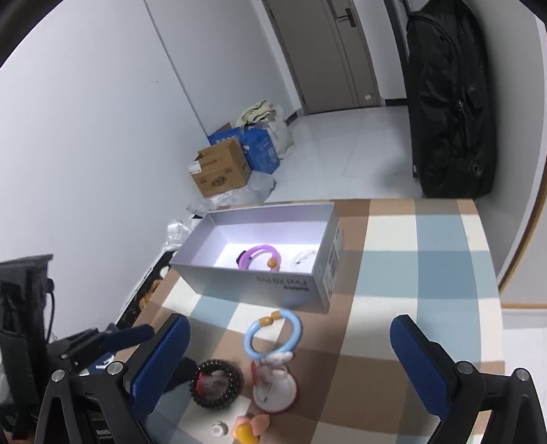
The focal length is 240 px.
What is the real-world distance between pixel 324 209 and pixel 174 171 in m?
1.11

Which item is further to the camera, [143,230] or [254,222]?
[143,230]

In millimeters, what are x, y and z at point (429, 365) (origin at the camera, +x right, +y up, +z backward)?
(52, -47, -57)

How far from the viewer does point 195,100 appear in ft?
4.15

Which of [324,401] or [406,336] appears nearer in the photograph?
[406,336]

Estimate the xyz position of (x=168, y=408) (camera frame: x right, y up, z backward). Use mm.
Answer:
(-115, -188, -174)

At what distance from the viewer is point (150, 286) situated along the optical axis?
968 mm

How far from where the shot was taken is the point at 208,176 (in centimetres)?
117.7

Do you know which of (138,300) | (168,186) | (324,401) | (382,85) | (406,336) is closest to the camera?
(406,336)

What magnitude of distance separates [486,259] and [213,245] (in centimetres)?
34.4

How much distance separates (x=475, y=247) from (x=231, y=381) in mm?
284

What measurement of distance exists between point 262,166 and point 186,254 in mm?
1168

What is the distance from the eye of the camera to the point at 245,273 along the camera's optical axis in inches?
8.25

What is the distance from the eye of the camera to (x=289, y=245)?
0.995 feet

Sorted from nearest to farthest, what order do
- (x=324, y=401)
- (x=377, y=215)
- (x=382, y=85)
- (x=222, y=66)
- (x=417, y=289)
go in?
(x=324, y=401)
(x=417, y=289)
(x=377, y=215)
(x=222, y=66)
(x=382, y=85)

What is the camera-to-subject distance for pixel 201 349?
0.23 meters

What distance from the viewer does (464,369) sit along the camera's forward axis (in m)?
0.05

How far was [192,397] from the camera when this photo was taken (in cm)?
18.0

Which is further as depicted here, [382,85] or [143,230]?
[382,85]

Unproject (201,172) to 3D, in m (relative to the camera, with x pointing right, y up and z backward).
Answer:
(-0.369, 0.258, -1.167)

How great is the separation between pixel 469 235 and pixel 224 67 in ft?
5.84

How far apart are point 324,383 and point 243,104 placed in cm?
183.9

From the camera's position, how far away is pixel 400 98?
1869 mm
